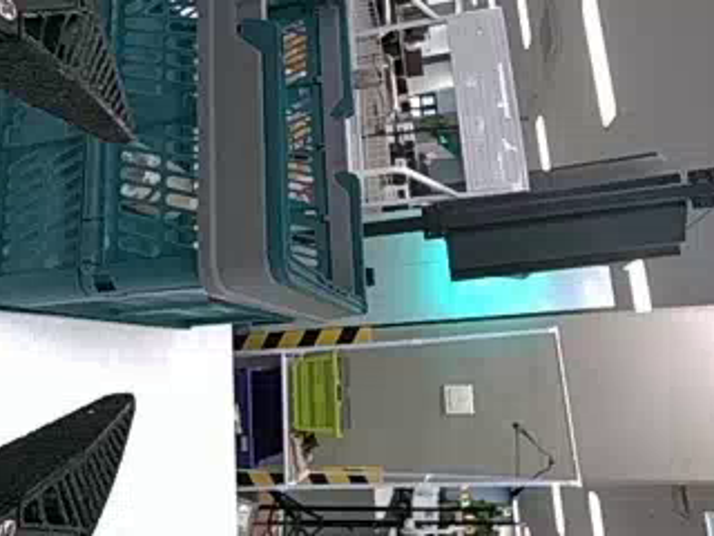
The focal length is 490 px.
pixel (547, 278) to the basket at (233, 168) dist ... 2.14 m.
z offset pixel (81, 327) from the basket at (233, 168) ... 0.13 m.
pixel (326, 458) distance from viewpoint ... 2.25 m.
